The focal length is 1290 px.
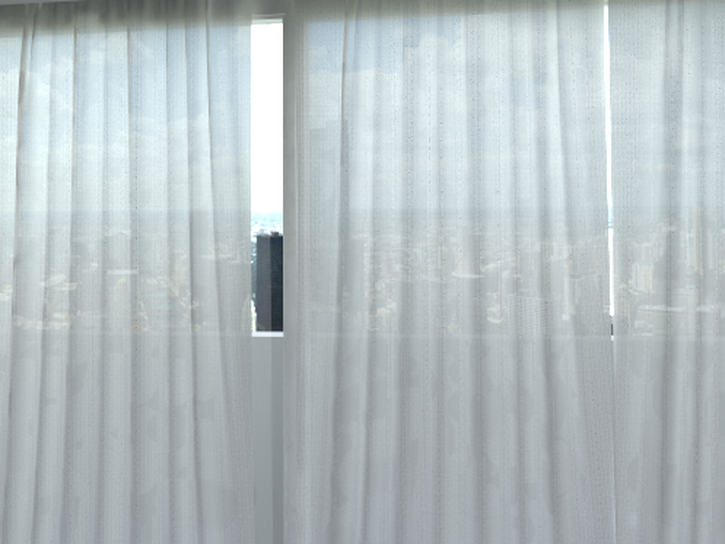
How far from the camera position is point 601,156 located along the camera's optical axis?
4.35m

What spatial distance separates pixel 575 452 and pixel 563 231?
754 millimetres

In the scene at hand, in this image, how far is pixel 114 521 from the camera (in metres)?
4.89

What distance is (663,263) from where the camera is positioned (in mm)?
4272

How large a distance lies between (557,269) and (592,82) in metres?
0.65

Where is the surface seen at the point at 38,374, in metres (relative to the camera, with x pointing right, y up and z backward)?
(-1.24, -0.39, -4.97)

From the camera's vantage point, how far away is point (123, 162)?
4.88 m

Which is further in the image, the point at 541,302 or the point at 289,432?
the point at 289,432

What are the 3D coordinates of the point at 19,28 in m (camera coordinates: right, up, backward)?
(-1.33, 0.94, -4.95)

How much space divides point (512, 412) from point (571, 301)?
0.43 m

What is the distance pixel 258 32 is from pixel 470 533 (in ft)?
6.48

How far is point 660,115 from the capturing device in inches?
171

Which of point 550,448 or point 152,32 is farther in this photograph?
point 152,32

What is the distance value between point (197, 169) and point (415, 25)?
966 millimetres

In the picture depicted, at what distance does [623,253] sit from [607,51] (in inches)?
29.7

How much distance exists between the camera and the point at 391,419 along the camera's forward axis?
4587 mm

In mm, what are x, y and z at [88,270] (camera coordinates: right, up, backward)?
(-1035, 8, -4883)

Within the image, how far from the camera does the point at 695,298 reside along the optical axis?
4.29 m

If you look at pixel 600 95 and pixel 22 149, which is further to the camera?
pixel 22 149

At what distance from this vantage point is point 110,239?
4.85 meters

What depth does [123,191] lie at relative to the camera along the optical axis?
4884mm
